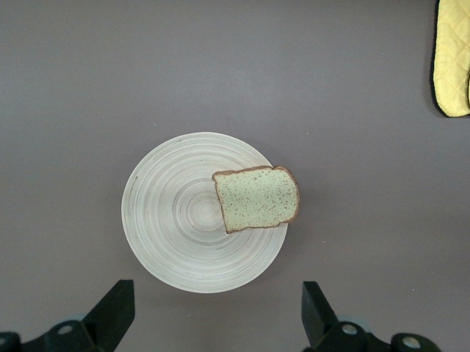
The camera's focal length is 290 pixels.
**Question:** From the camera's perspective, does the hand sit right or left of the bread?
(a) left
(b) right
**Answer:** a

**Question:** Is the hand placed to the left of the plate located at (178, 238)?
(a) No
(b) Yes
**Answer:** a

